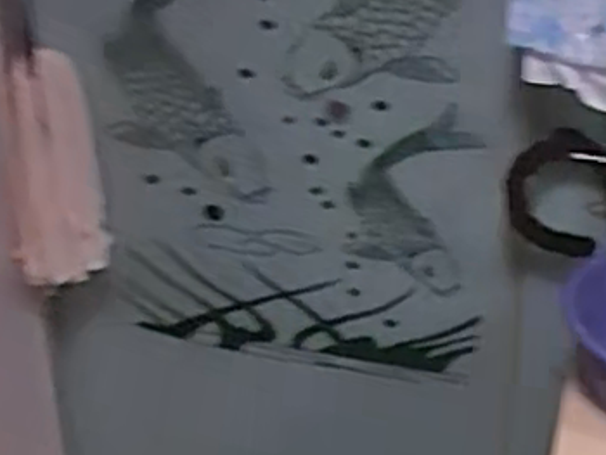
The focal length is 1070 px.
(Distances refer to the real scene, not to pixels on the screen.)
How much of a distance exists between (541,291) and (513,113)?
0.276 m

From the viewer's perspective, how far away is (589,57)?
1234 mm

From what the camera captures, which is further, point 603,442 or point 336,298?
point 336,298

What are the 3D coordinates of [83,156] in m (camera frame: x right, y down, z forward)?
(-0.316, -0.103, 1.623)

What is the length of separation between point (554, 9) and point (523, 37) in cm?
6.3

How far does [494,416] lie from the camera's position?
166.7 cm

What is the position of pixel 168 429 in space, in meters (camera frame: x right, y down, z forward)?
(-0.238, 0.364, 1.956)

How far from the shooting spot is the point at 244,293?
1.711 metres

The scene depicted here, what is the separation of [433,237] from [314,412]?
1.468 feet

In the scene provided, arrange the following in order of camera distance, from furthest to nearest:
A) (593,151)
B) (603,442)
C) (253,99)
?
(253,99) → (593,151) → (603,442)

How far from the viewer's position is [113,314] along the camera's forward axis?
1.802m

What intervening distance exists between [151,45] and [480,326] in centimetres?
62.5

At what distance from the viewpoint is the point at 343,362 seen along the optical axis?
5.669 ft

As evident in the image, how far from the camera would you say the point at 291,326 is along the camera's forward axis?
67.08 inches

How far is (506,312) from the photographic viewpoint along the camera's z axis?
1.546 meters

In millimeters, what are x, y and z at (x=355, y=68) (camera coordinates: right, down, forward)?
(73, -216, 1464)

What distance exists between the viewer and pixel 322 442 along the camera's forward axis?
185.2 centimetres

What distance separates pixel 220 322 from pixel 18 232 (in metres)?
0.336

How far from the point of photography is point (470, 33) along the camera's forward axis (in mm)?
1362

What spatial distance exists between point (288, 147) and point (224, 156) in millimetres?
105

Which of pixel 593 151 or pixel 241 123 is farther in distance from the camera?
pixel 241 123

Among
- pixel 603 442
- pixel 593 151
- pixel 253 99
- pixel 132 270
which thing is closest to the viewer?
pixel 603 442

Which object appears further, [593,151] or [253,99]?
[253,99]
